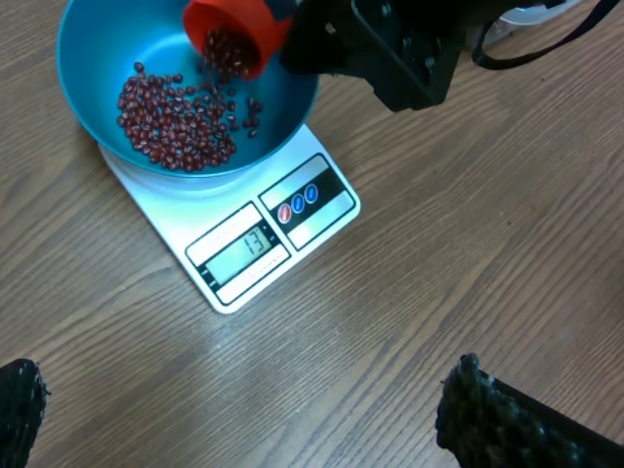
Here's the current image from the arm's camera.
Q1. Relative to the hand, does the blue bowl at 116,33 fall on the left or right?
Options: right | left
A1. left

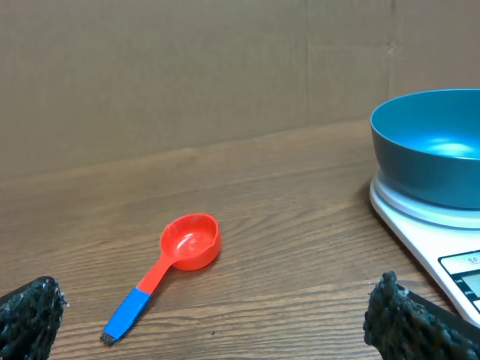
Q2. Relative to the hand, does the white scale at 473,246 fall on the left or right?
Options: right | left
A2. right

